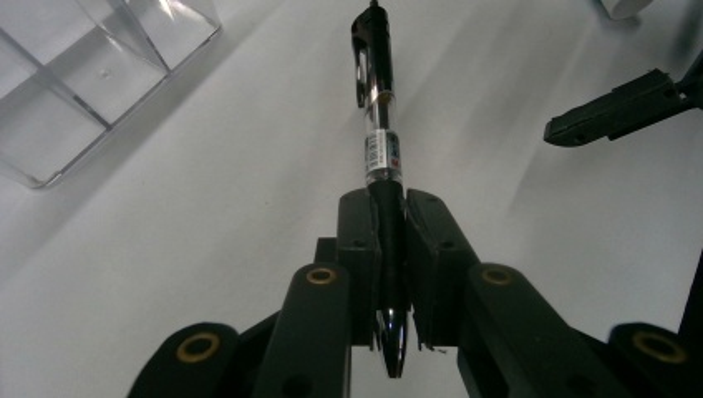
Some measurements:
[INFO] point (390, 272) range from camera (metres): 0.086
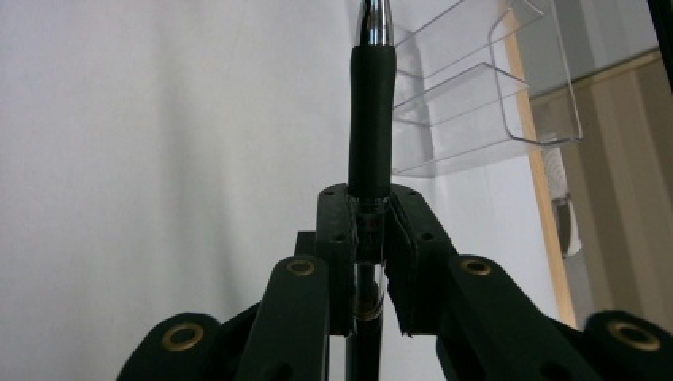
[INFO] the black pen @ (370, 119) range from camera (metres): 0.092
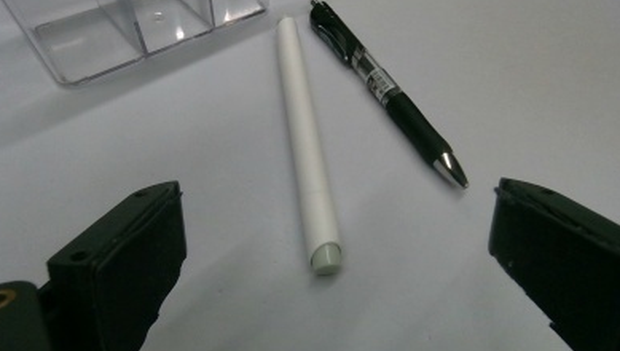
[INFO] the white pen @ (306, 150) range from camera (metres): 0.147
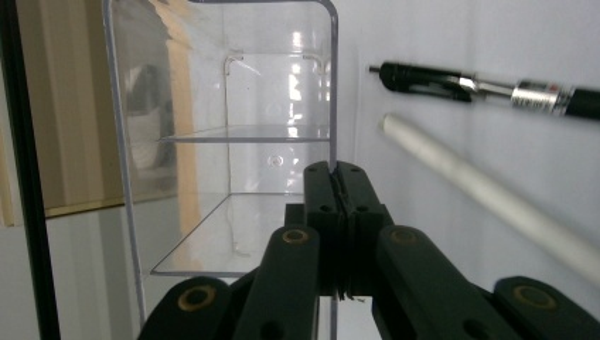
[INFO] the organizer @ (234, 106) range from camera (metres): 0.205
